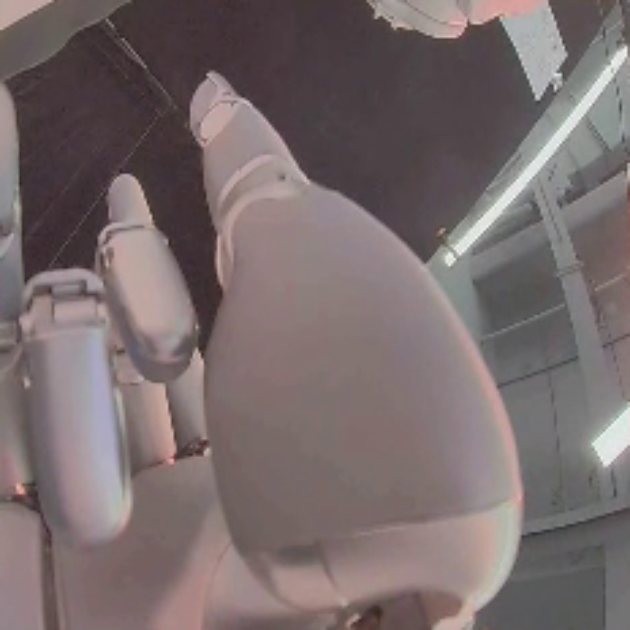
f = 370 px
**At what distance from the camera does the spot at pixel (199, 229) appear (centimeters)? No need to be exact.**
88 centimeters.

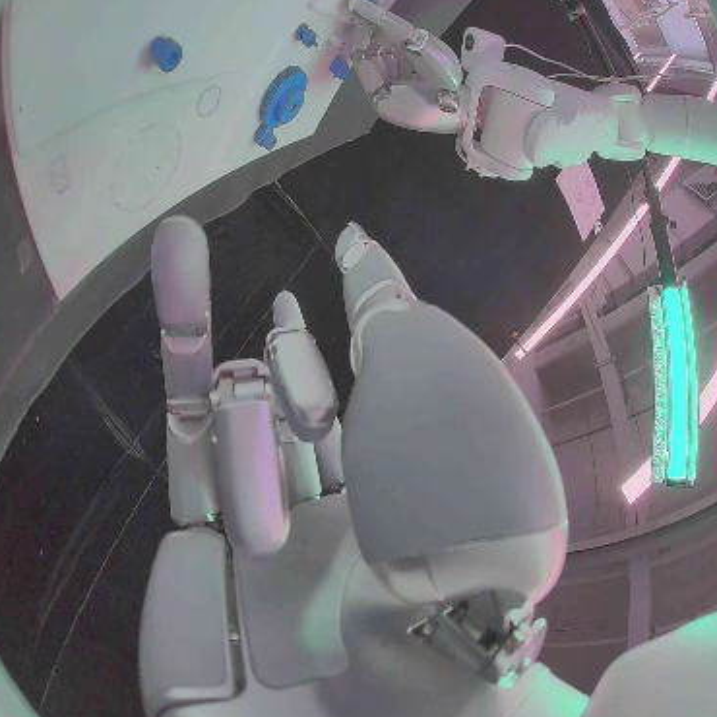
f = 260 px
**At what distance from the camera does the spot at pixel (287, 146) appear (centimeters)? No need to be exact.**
33 centimeters.

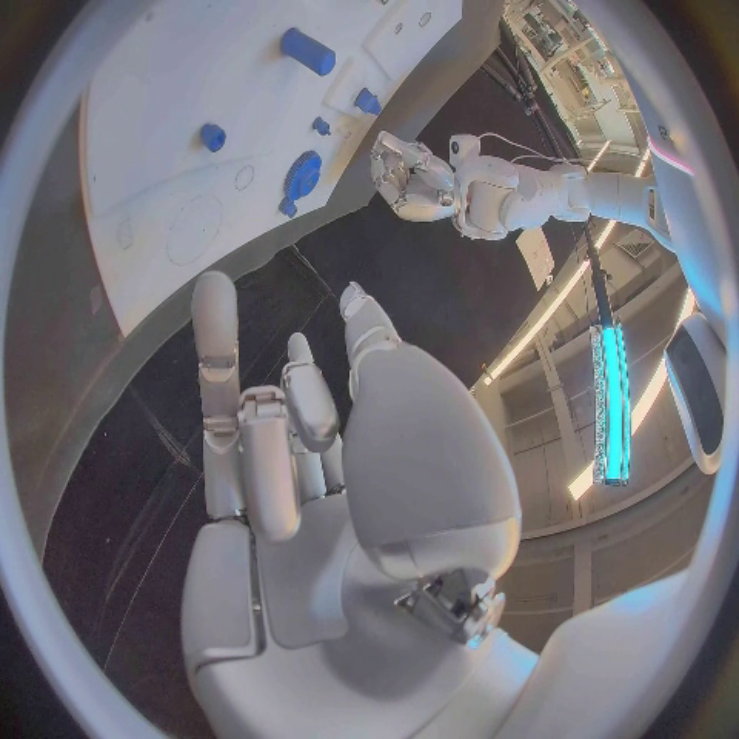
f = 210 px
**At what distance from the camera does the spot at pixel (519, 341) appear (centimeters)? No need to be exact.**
190 centimeters.

